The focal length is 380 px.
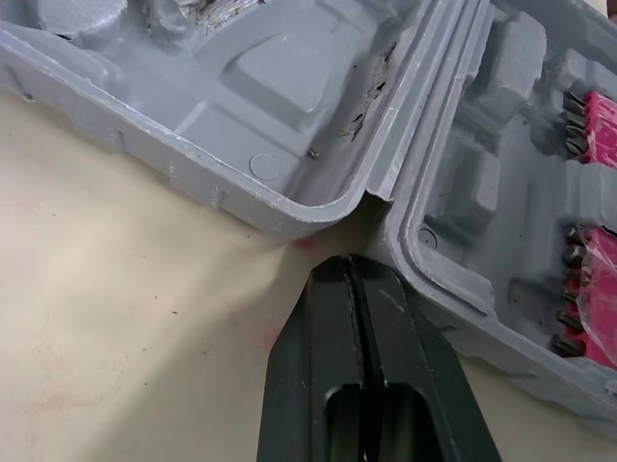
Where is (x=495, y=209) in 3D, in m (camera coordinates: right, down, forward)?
(0.059, -0.007, 0.122)

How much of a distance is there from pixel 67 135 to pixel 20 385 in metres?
0.060

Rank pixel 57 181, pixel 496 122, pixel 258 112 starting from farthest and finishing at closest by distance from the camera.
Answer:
pixel 496 122, pixel 258 112, pixel 57 181

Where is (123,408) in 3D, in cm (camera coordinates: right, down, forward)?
(-4.0, 3.8, 7.9)

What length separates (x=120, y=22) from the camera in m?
0.101

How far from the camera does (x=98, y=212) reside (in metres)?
0.093

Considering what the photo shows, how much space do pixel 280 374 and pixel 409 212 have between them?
48 mm

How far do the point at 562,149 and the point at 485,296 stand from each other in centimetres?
12.4

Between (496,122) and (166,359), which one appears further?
(496,122)

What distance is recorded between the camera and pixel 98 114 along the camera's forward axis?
0.252ft

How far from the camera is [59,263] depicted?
0.282ft

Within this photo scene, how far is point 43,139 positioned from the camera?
0.311ft

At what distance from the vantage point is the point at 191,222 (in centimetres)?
10.0

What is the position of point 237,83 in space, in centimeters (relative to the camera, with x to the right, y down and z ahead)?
(-2.3, -4.6, 11.8)

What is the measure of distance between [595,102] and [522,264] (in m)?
0.111

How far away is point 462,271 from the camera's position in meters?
0.088

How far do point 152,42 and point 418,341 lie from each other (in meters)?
0.110

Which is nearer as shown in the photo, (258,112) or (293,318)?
(293,318)

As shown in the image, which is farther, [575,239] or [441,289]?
[575,239]

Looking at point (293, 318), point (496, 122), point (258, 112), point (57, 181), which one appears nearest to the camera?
point (293, 318)

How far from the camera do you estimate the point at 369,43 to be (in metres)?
0.158

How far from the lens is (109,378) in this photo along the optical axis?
8.0cm

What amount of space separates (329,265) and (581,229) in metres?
0.106
